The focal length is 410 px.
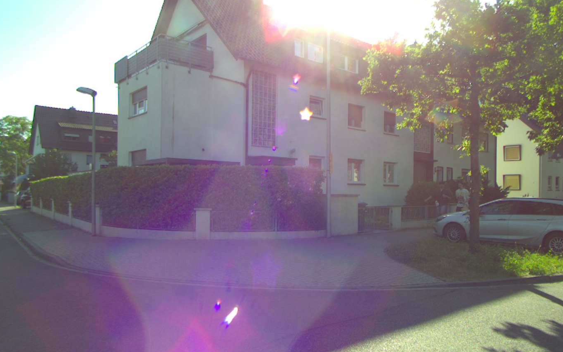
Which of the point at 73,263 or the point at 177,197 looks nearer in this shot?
the point at 73,263

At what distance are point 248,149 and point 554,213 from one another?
10437mm

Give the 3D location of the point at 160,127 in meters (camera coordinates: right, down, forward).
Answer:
(-5.13, -1.96, 17.13)

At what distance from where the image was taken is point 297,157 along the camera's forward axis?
1893cm

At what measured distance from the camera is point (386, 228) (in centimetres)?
1533

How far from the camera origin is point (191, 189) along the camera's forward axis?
38.3 ft

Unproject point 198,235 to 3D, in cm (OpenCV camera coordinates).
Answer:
(-237, 163, 1158)

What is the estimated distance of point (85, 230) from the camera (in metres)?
14.3

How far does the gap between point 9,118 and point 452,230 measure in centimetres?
7211

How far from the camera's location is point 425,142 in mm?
26853

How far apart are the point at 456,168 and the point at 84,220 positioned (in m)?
24.1

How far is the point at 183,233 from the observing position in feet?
38.2

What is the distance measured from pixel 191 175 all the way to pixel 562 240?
999 cm

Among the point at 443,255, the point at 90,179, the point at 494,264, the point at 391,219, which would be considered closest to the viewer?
the point at 494,264

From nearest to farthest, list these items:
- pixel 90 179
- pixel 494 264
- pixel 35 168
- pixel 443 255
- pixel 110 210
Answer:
pixel 494 264
pixel 443 255
pixel 110 210
pixel 90 179
pixel 35 168

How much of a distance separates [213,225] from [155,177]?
2.19 meters

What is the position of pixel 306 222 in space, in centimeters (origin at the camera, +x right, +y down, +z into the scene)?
(73, 136, 1247)

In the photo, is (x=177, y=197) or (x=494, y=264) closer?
(x=494, y=264)

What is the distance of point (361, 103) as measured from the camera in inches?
881

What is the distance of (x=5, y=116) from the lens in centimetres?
6494

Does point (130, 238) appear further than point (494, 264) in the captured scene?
Yes

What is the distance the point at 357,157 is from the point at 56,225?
582 inches

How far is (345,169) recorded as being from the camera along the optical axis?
21222 millimetres
